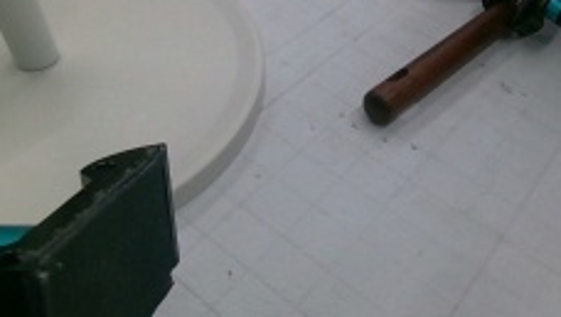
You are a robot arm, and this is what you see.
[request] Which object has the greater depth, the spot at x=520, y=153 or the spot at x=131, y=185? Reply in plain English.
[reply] Between the spot at x=520, y=153 and the spot at x=131, y=185, the one lying at greater depth is the spot at x=520, y=153.
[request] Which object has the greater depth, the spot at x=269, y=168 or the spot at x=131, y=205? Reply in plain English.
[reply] Between the spot at x=269, y=168 and the spot at x=131, y=205, the one lying at greater depth is the spot at x=269, y=168.
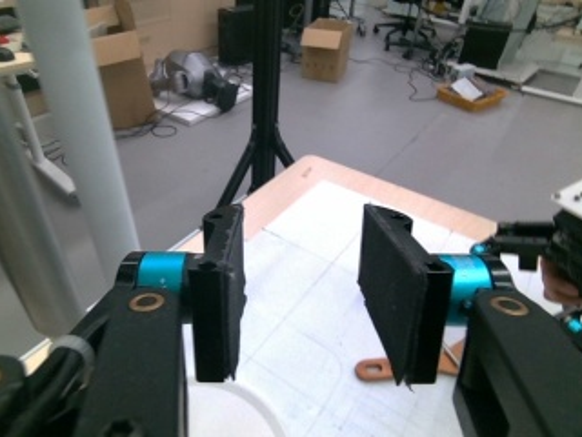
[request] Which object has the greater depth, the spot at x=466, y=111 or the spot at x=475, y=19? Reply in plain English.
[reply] Between the spot at x=466, y=111 and the spot at x=475, y=19, the one lying at greater depth is the spot at x=475, y=19.
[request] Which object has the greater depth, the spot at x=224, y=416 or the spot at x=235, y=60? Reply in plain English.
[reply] Between the spot at x=224, y=416 and the spot at x=235, y=60, the one lying at greater depth is the spot at x=235, y=60.
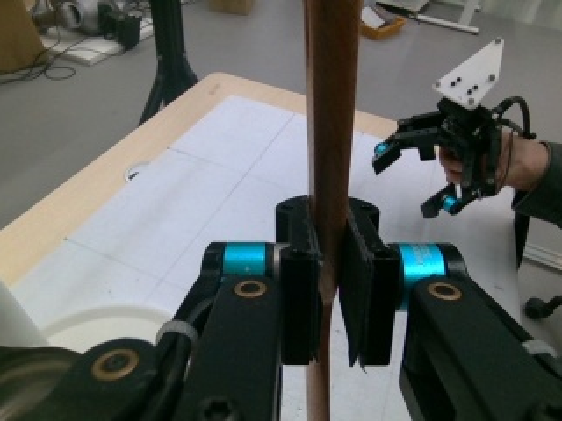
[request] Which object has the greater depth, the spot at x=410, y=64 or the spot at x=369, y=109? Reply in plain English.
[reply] Between the spot at x=410, y=64 and the spot at x=369, y=109, the one lying at greater depth is the spot at x=410, y=64.
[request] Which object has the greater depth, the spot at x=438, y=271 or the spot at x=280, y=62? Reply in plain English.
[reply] Between the spot at x=438, y=271 and the spot at x=280, y=62, the one lying at greater depth is the spot at x=280, y=62.
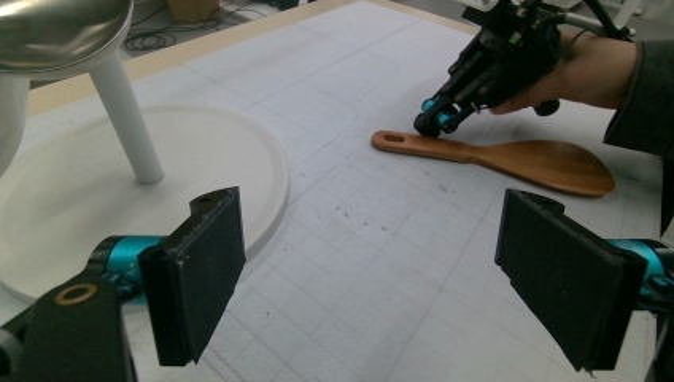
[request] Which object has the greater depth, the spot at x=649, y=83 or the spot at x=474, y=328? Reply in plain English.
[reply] Between the spot at x=649, y=83 and the spot at x=474, y=328, the one lying at greater depth is the spot at x=649, y=83.
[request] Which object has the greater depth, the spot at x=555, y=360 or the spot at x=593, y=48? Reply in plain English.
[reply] Between the spot at x=555, y=360 and the spot at x=593, y=48, the one lying at greater depth is the spot at x=593, y=48.
